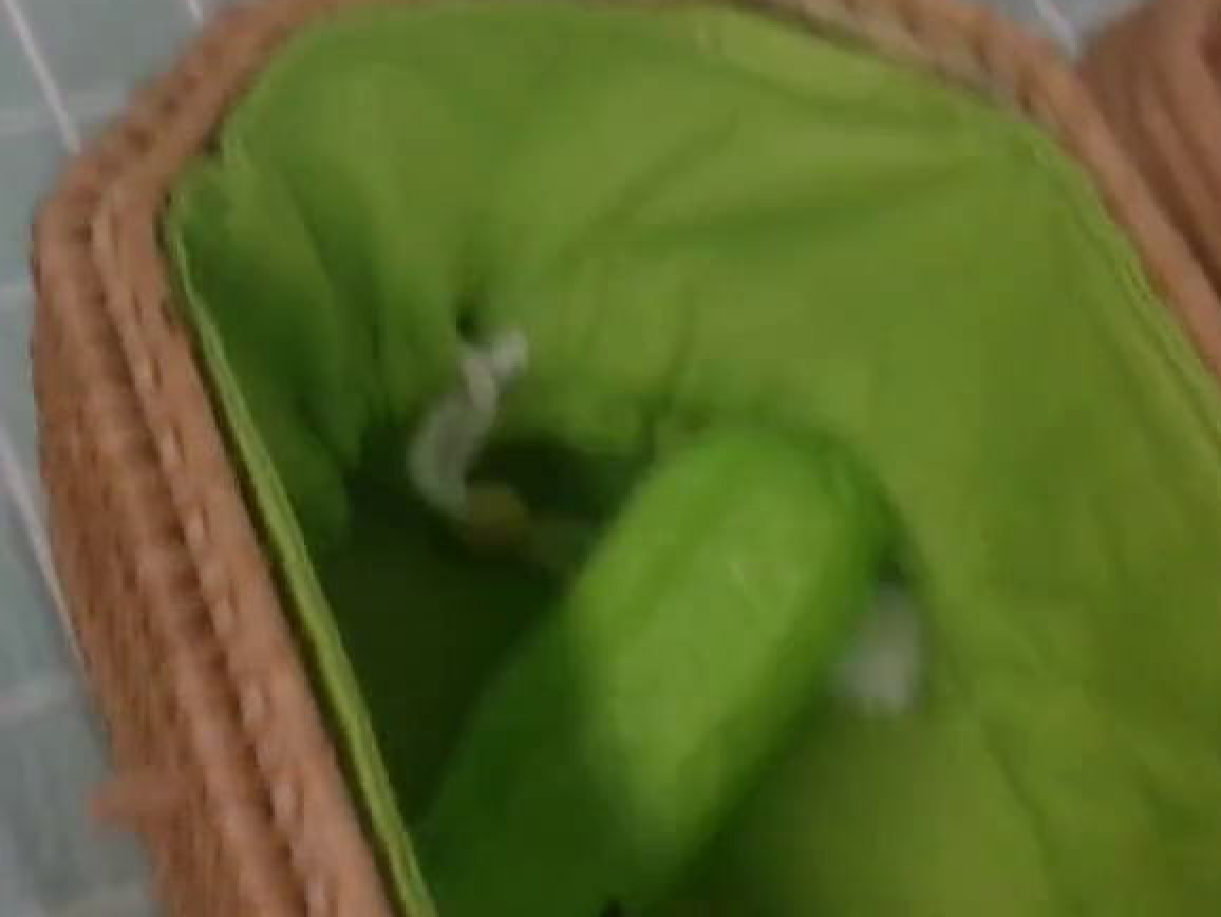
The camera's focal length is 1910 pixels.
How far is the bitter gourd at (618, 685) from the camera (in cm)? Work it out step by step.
Real size ≈ 4.7 cm
Endpoints: (539, 629), (754, 782)
Size in the image = sqrt((754 - 539)^2 + (782 - 629)^2) = 264 px
Distance from the camera = focal length * real size / size in the image = 1910 * 4.7 / 264 = 34.0 cm
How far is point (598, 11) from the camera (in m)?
0.318
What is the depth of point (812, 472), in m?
0.355
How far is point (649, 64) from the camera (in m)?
0.326
